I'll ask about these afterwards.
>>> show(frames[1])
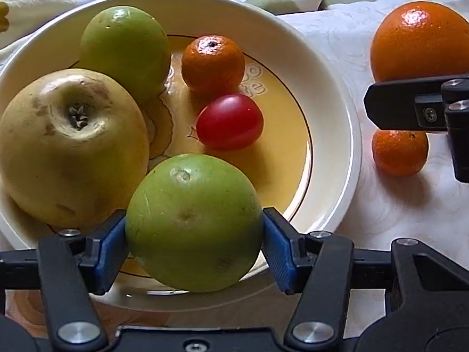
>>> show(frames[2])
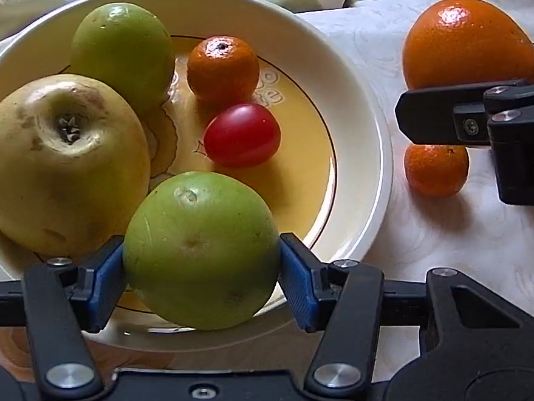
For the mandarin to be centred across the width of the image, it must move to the left.
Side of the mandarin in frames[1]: right.
